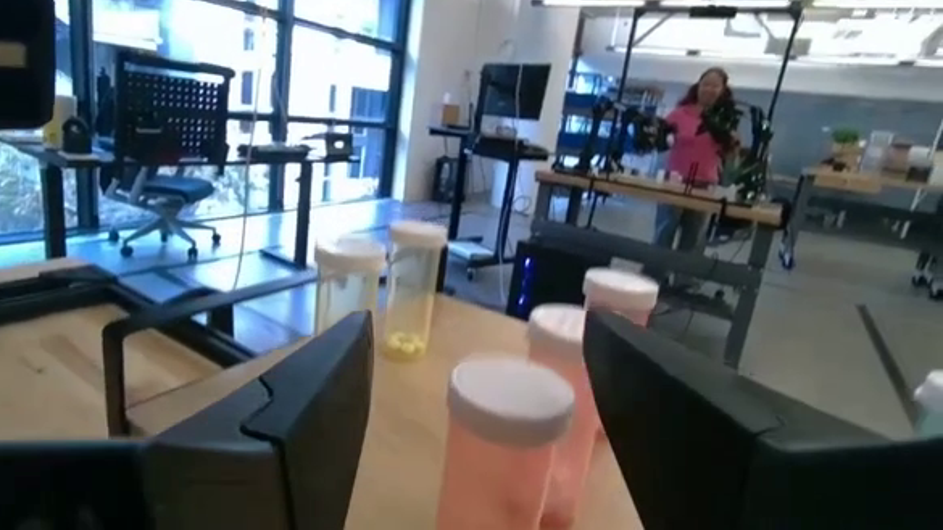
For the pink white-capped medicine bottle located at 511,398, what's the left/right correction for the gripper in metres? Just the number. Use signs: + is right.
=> 0.004
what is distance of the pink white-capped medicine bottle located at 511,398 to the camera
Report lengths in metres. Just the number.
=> 0.105
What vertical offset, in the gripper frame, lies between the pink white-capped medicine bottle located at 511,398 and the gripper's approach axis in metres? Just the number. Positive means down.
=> 0.011
